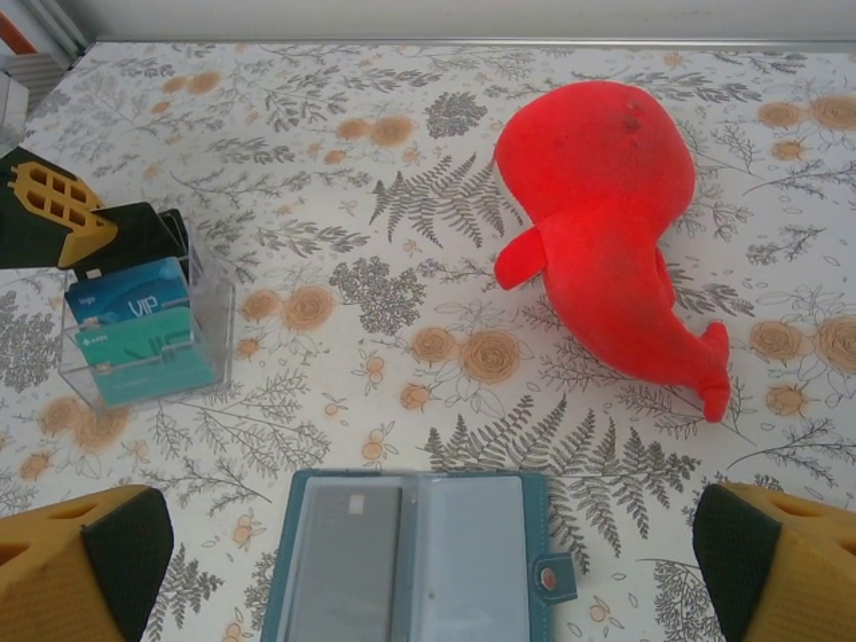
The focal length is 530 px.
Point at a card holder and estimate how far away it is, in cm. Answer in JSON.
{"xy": [417, 555], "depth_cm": 29.4}
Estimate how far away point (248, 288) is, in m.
0.428
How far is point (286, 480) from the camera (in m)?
0.340
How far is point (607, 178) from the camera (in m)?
0.306
